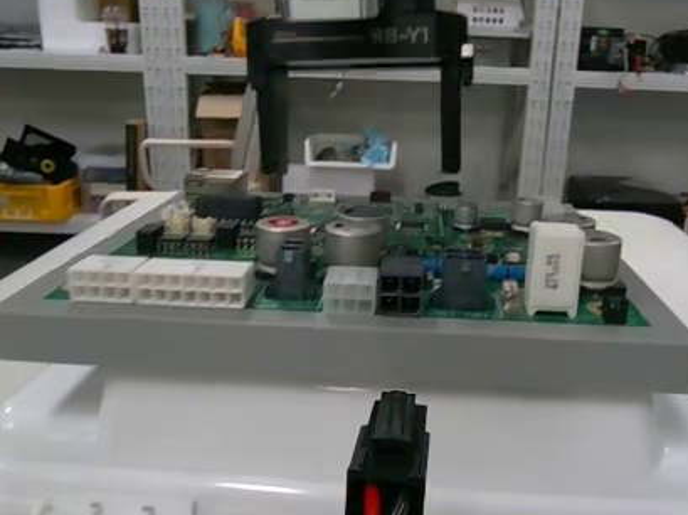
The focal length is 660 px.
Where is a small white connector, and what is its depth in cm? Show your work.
Position in the image: (340, 290)
Endpoints: (323, 290), (375, 290)
Apparent span = 375 - 323 = 52 px
Actual span ≈ 1.5 cm
Depth = focal length · actual span / apparent span = 660 · 1.5 / 52 = 19.0 cm
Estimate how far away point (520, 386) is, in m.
0.19
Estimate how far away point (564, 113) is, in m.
2.54
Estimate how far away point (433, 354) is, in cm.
18.2
